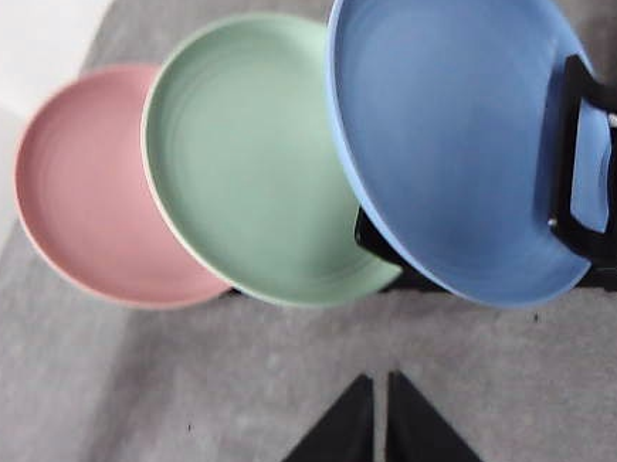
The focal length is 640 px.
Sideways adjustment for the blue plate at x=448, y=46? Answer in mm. Right by 38 mm.
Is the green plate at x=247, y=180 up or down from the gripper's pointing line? Down.
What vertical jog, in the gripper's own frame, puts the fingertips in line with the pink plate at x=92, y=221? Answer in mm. Down by 91 mm.
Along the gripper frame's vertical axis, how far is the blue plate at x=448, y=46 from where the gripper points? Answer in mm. Up by 46 mm.
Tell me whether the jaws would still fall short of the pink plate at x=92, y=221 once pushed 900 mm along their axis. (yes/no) No.
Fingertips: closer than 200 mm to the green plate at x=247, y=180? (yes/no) No.
